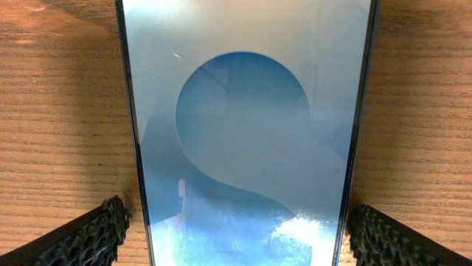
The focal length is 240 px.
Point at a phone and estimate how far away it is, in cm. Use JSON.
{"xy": [246, 69], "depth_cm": 7.5}
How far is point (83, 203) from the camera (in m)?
0.102
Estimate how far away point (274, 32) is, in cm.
7.2
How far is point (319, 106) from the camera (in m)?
0.078
